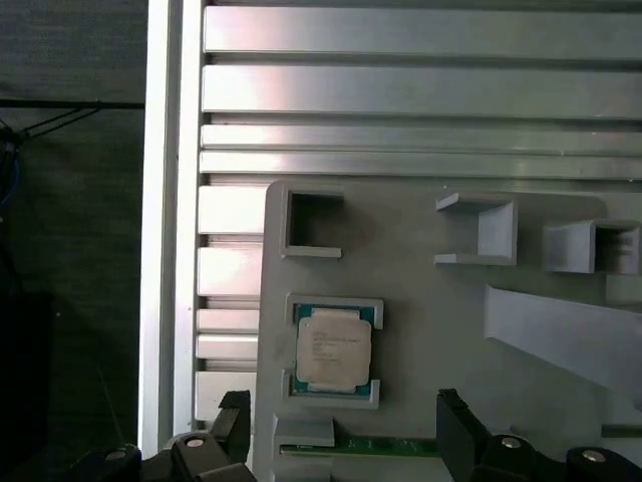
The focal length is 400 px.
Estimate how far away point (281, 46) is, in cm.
26.1
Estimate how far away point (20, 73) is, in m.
1.14
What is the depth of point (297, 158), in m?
0.26
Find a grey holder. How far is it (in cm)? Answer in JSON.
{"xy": [609, 248], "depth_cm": 22.8}
